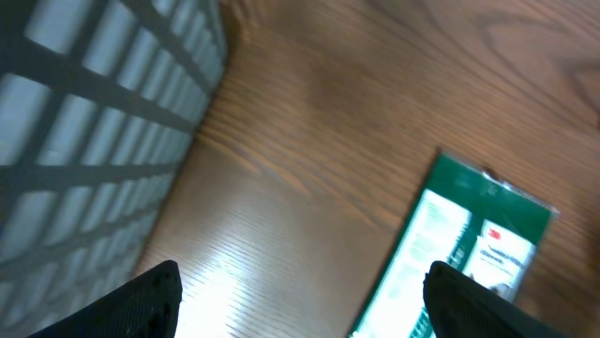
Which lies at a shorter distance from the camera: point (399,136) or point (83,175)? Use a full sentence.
Of point (399,136) and point (83,175), the shallower in depth is point (83,175).
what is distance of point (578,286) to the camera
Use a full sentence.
Relative to the camera, point (578,286) sits at a depth of 34 centimeters.
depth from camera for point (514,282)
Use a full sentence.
Point (514,282) appears at a camera distance of 32 centimeters.
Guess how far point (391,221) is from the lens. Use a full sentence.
From the viewpoint of this photo, point (391,221) is 33 centimeters away.
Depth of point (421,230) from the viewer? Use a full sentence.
From where the picture was taken, point (421,230) is about 32 centimeters away.
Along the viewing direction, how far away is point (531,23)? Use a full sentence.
The camera sees point (531,23) at a depth of 34 centimeters.
